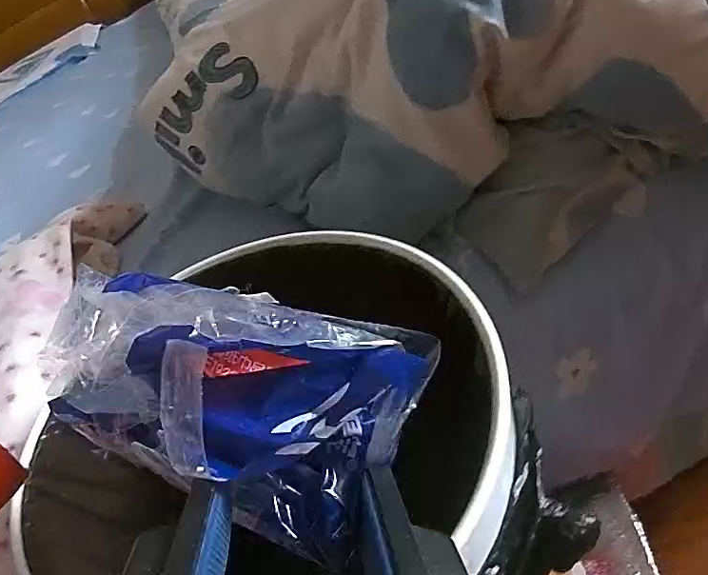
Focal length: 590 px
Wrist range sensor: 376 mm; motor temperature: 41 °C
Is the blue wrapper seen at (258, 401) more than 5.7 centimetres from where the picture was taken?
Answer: yes
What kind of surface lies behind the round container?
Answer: The surface appears to be a bed or similar area covered with patterned fabric.
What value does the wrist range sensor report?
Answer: 376 mm
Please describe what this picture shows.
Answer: A gripper with two dark and blue fingers is at a crumpled blue and clear plastic wrapper over a round, white-rimmed container with a dark interior, with patterned fabrics spread out behind it.
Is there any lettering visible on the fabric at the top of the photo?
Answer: Yes, there is.
